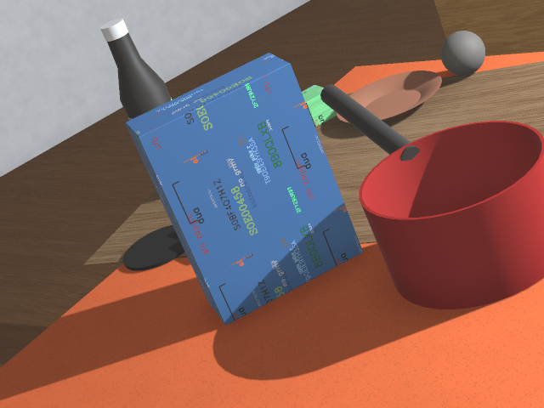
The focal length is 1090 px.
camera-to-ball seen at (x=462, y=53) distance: 1.36 metres
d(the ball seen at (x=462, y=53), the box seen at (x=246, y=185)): 0.46 metres
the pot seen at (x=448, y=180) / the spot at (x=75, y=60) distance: 3.58 metres
